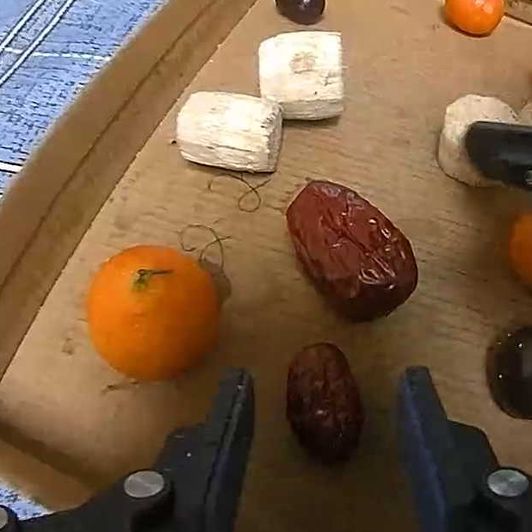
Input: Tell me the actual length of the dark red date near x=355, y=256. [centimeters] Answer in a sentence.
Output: Judging from the image, the dark red date near x=355, y=256 is about 4.3 cm long.
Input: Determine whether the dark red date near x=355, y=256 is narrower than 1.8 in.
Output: Yes
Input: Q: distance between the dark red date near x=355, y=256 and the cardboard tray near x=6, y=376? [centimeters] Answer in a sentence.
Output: The 3D distance between the dark red date near x=355, y=256 and the cardboard tray near x=6, y=376 comes to 11.0 cm.
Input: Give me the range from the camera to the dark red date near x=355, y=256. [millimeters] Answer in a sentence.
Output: Relative to the camera, the dark red date near x=355, y=256 sits at a depth of 141 mm.
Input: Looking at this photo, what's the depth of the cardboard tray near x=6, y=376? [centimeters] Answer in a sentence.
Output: The estimated depth of the cardboard tray near x=6, y=376 from the camera is 13.4 cm.
